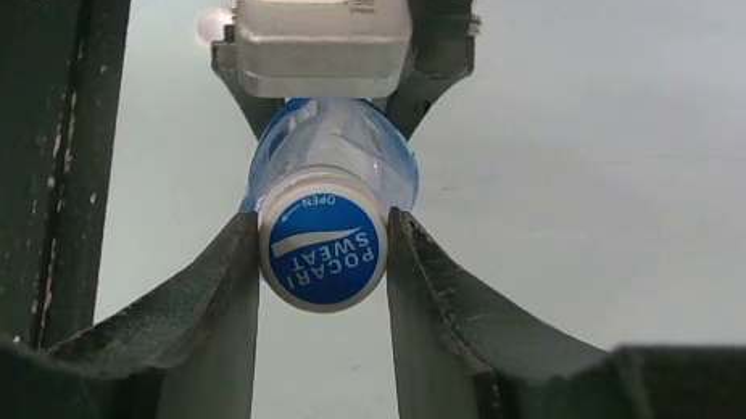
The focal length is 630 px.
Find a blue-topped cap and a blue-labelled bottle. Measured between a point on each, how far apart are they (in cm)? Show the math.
Blue-topped cap: pixel (324, 224), depth ≈ 13.6 cm
Blue-labelled bottle: pixel (331, 168), depth ≈ 14.6 cm
Difference in the image plane ≈ 1.2 cm
Depth difference = 14.6 − 13.6 = 1.0 cm
Total distance = √(difference in the image plane² + depth difference²) = √(1.2² + 1.0²) = 1.6 cm
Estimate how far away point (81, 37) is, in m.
0.433
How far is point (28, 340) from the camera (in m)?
0.365
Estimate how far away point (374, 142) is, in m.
0.181
